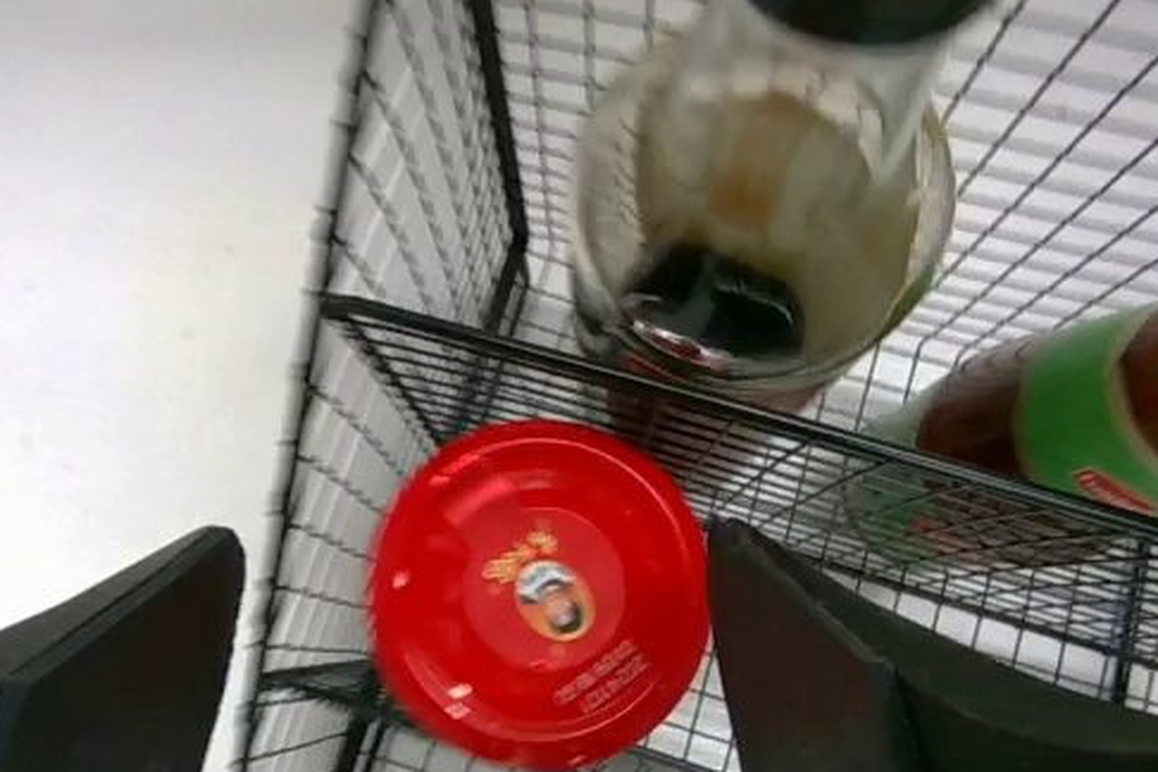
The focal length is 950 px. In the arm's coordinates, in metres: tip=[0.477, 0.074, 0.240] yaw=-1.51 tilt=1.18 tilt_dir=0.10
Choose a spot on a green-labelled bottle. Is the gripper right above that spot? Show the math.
Green-labelled bottle: pixel (1097, 415)
Going straight down, the gripper lands at: (494, 571)
Offset right in the image ≈ 0.109 m
Offset up in the image ≈ 0.023 m
Image right, in the arm's axes = (cos(yaw), sin(yaw)) = (cos(-1.51), sin(-1.51)) = (0.061, -0.998)
Image up, in the arm's axes = (-sin(yaw), cos(yaw)) = (0.998, 0.061)
Move = offset right · image right + offset up · image up = 0.109 · (0.061, -0.998) + 0.023 · (0.998, 0.061) = (0.030, -0.107) m
New position = tip + move = (0.477, 0.074) + (0.030, -0.107) = (0.507, -0.033) m
Distance to move = √(0.030² + (-0.107)²) = 0.111 m
Lined up (within 0.02 m)? 0.111 ≥ 0.02, so no
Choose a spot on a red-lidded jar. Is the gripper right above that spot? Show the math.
Red-lidded jar: pixel (537, 594)
Going straight down, the gripper lands at: (494, 571)
Offset right in the image ≈ 0.008 m
Offset up in the image ≈ -0.003 m
Image right, in the arm's axes = (cos(yaw), sin(yaw)) = (cos(-1.51), sin(-1.51)) = (0.061, -0.998)
Image up, in the arm's axes = (-sin(yaw), cos(yaw)) = (0.998, 0.061)
Move = offset right · image right + offset up · image up = 0.008 · (0.061, -0.998) + (-0.003) · (0.998, 0.061) = (-0.003, -0.008) m
New position = tip + move = (0.477, 0.074) + (-0.003, -0.008) = (0.474, 0.066) m
Distance to move = √((-0.003)² + (-0.008)²) = 0.009 m
Lined up (within 0.02 m)? 0.009 < 0.02, so yes
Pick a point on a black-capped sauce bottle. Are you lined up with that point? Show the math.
Black-capped sauce bottle: pixel (763, 201)
Going straight down, the gripper lands at: (494, 571)
Offset right in the image ≈ 0.046 m
Offset up in the image ≈ 0.045 m
Image right, in the arm's axes = (cos(yaw), sin(yaw)) = (cos(-1.51), sin(-1.51)) = (0.061, -0.998)
Image up, in the arm's axes = (-sin(yaw), cos(yaw)) = (0.998, 0.061)
Move = offset right · image right + offset up · image up = 0.046 · (0.061, -0.998) + 0.045 · (0.998, 0.061) = (0.048, -0.043) m
New position = tip + move = (0.477, 0.074) + (0.048, -0.043) = (0.525, 0.031) m
Distance to move = √(0.048² + (-0.043)²) = 0.064 m
Lined up (within 0.02 m)? 0.064 ≥ 0.02, so no
